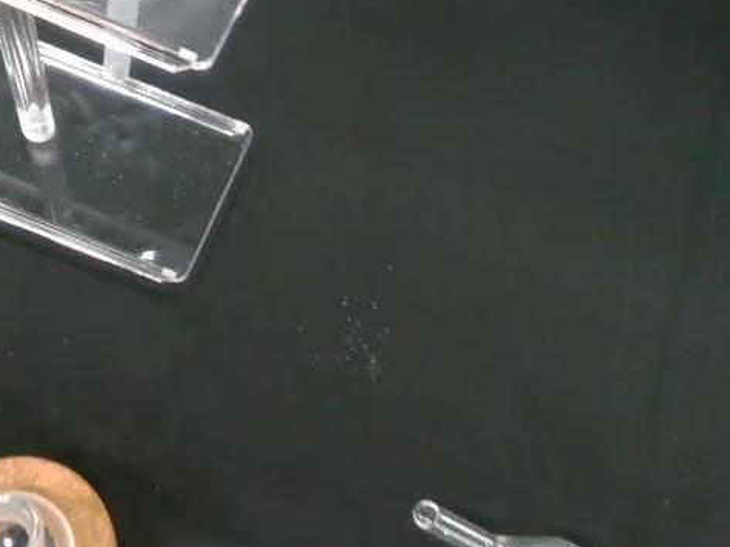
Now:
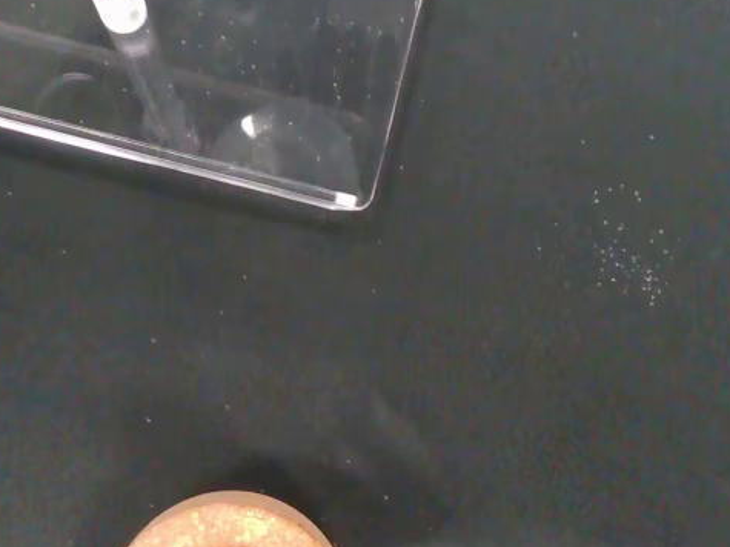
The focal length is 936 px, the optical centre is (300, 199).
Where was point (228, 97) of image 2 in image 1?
[100, 196]
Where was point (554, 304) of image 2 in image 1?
[303, 368]
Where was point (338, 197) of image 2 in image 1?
[164, 271]
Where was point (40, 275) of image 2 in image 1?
out of view
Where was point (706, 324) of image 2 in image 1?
[407, 397]
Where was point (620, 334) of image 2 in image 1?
[346, 395]
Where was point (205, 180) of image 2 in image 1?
[71, 248]
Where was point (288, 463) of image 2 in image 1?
[89, 453]
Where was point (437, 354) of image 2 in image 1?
[214, 391]
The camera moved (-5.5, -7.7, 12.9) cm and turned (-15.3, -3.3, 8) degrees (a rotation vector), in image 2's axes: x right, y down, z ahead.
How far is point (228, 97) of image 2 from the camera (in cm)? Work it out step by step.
Match in image 1: (100, 196)
Lens distortion: small
With the camera's turn undone = (100, 196) rotated by (15.3, 3.3, -8) degrees = (134, -33)
Shift in y = -33 - 97 = -130 px
Pixels from centre = -33 - 199 = -232 px
Depth = (focal length × move down - pixels from centre × move ahead) / shift = (936 × (-7.7) - (-232) × 12.9) / (-130) = (-7207.2 - (-2992.8)) / (-130) = -4214.4 / (-130) = 32.4 cm
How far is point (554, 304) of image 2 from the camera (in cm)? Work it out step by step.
Match in image 1: (303, 368)
Lens distortion: small
With the camera's turn undone = (303, 368) rotated by (15.3, 3.3, -8) degrees = (363, 111)
Shift in y = 111 - 304 = -193 px
Pixels from centre = 111 - 199 = -88 px
Depth = (focal length × move down - pixels from centre × move ahead) / shift = (936 × (-7.7) - (-88) × 12.9) / (-193) = (-7207.2 - (-1135.2)) / (-193) = -6072 / (-193) = 31.5 cm
